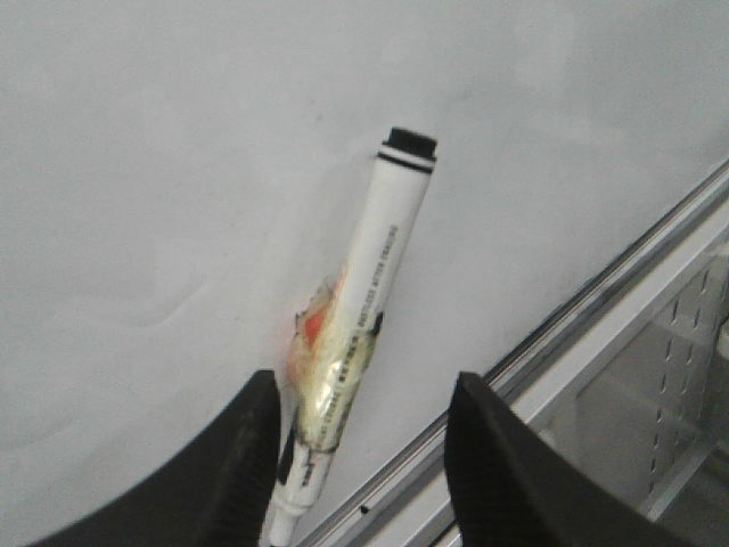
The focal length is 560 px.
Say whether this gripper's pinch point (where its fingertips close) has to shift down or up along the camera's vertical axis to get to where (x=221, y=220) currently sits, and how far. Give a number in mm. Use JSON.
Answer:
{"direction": "up", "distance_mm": 41}

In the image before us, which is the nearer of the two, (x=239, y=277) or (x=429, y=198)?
(x=239, y=277)

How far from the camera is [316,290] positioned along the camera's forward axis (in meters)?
0.170

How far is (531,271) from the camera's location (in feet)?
0.797

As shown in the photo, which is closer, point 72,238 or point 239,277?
point 72,238

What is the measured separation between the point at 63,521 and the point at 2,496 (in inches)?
0.75

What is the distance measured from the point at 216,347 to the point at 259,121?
6.3 cm

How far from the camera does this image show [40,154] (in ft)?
0.370

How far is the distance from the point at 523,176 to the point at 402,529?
0.171 meters

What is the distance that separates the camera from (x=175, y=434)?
15.9cm

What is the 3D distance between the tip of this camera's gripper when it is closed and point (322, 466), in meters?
0.052

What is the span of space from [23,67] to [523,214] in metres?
0.173

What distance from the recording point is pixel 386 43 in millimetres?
153

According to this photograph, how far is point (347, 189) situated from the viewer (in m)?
0.163

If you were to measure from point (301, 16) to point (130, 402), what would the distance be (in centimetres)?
10.6

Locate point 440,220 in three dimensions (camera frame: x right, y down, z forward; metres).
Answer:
(0.026, -0.010, 0.193)

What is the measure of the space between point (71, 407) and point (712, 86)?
1.011 feet

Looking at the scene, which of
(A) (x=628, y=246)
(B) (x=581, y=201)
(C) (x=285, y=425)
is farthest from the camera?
(A) (x=628, y=246)

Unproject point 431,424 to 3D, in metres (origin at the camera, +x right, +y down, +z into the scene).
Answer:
(0.028, 0.074, 0.241)

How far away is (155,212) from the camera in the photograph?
13.1cm

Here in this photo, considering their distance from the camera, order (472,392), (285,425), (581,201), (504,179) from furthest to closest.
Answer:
(581,201), (504,179), (285,425), (472,392)

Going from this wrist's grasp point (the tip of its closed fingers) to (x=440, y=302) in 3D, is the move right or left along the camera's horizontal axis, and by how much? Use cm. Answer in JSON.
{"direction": "right", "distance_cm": 2.9}

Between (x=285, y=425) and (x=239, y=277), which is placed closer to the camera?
(x=239, y=277)

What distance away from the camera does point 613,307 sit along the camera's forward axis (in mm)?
327

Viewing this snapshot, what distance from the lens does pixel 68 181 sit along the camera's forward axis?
0.118 metres

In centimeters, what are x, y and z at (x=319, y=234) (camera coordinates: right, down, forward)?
(-1.3, -0.5, 16.3)

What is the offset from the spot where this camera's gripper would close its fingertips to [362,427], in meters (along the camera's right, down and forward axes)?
(-0.001, 0.033, 0.095)
